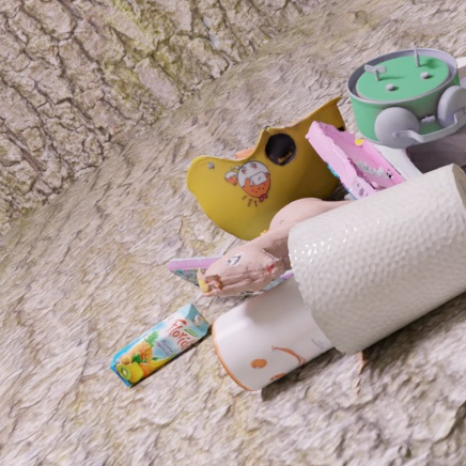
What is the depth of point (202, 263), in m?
1.19
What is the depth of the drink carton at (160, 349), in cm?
121.0
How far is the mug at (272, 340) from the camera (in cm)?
96.5
